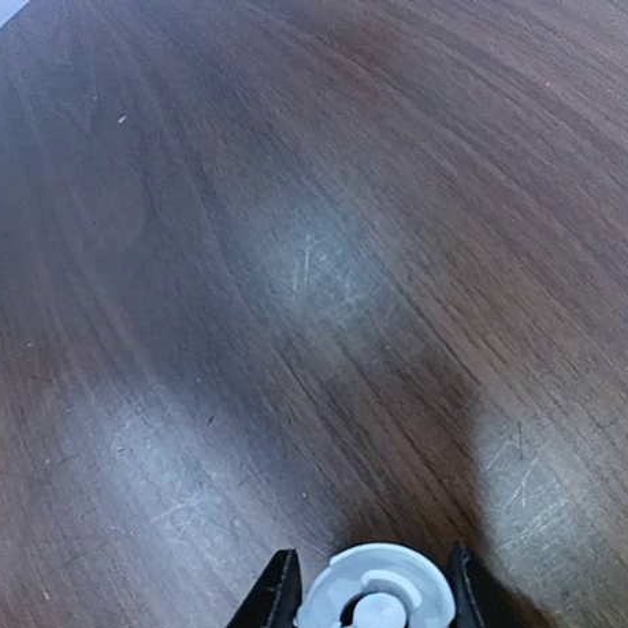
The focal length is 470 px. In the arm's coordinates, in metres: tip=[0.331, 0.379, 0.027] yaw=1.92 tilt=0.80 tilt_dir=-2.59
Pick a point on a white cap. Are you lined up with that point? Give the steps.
White cap: pixel (381, 594)
Going straight down, the gripper lands at: (372, 573)
Error right in the picture ≈ 0.004 m
Error up in the picture ≈ -0.003 m
Picture right, in the arm's axes = (cos(yaw), sin(yaw)) = (cos(1.92), sin(1.92)) = (-0.342, 0.940)
Picture up, in the arm's axes = (-sin(yaw), cos(yaw)) = (-0.940, -0.342)
Move = error right × picture right + error up × picture up = 0.004 × (-0.342, 0.940) + (-0.003) × (-0.940, -0.342) = (0.001, 0.005) m
Target = tip + move = (0.331, 0.379) + (0.001, 0.005) = (0.332, 0.384) m
Distance to move = √(0.001² + 0.005²) = 0.005 m
Lined up (within 0.02 m)? 0.005 < 0.02, so yes
